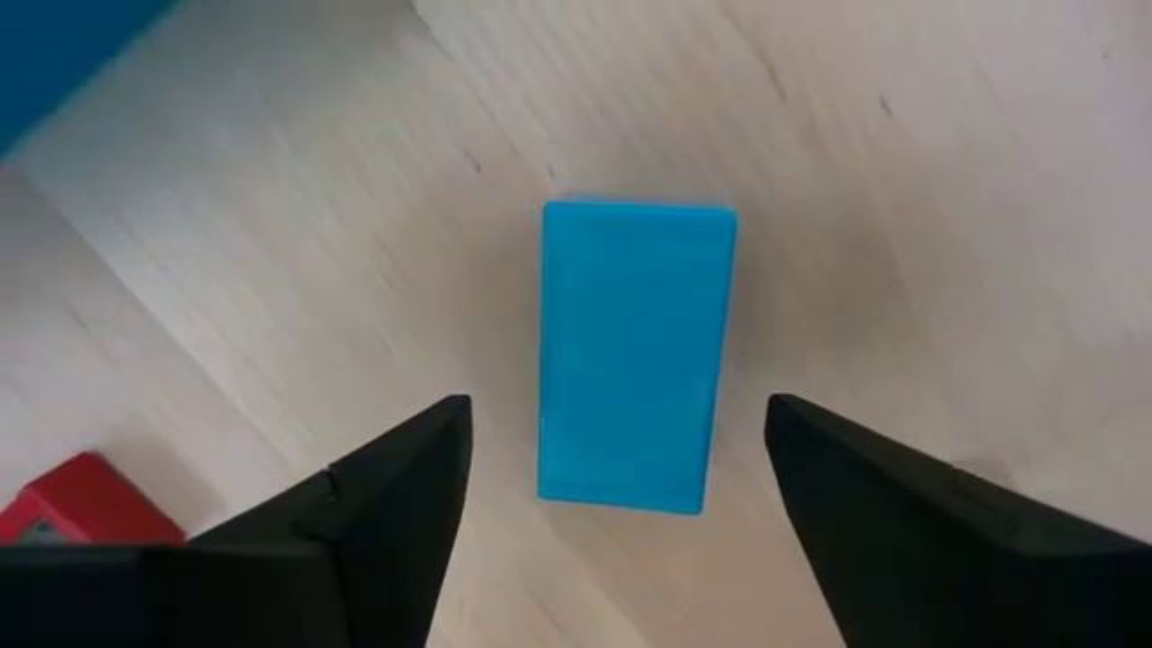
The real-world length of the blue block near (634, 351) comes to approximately 5.8 centimetres.
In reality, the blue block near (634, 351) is 3.3 centimetres wide.
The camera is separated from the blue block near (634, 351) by 10.6 centimetres.
